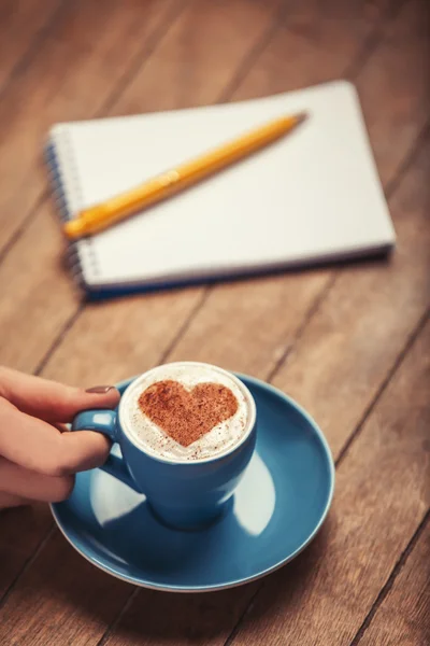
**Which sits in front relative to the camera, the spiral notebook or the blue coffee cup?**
blue coffee cup

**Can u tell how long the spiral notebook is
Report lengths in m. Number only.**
0.208

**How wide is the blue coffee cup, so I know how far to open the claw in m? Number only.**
0.079

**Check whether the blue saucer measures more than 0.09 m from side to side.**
Yes

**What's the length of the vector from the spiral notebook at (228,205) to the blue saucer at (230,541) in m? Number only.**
0.259

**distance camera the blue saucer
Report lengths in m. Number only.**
0.719

